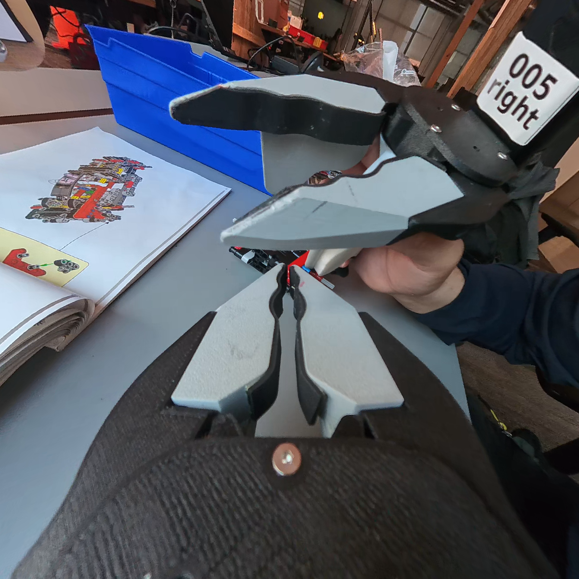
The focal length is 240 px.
> From the camera's point of view, how much farther is the spot at (48, 167) than the spot at (77, 227) (cm)?
Around 4.1 centimeters
> i need the depth for the grey table @ (131, 351)
(in cm)
Around 16.4 centimeters
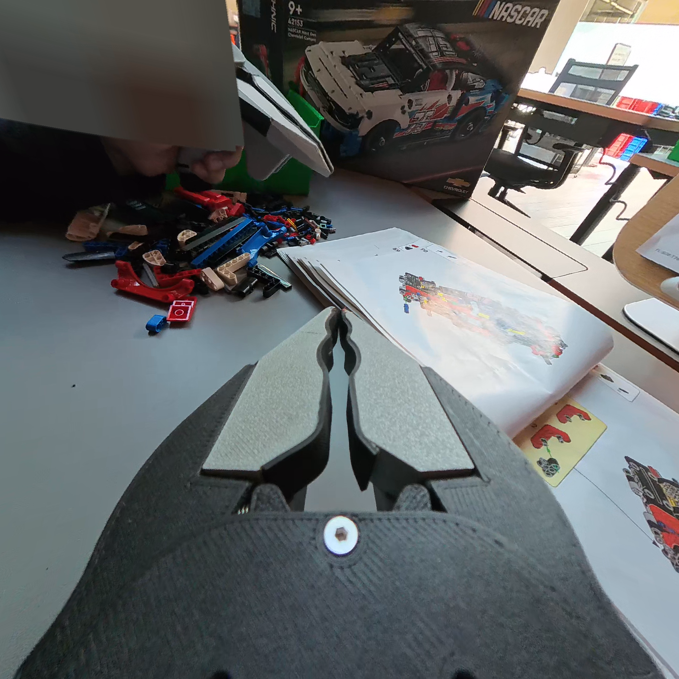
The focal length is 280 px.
> From the camera's point of view, how much farther is the red tile @ (180, 311) than the grey table @ (92, 404) (cm)?
Around 5.6 centimeters
> i need the depth for the toy-car box @ (404, 92)
(in cm)
Around 47.3 centimeters
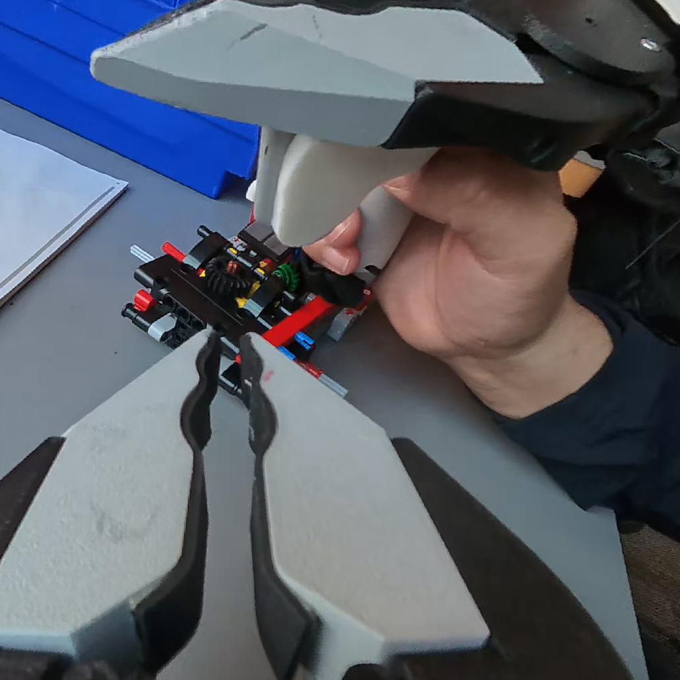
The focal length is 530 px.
> i need the depth for the black-and-red toy-brick chassis @ (216, 282)
(in cm)
Around 21.9 centimeters
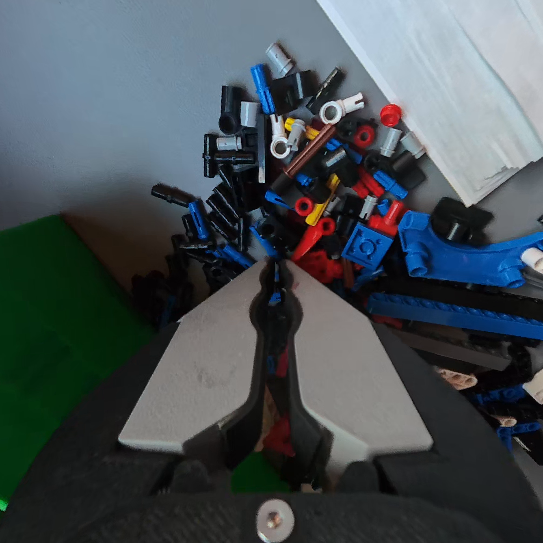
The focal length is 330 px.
> i need the depth for the grey table @ (36, 51)
(in cm)
Around 12.8 centimeters
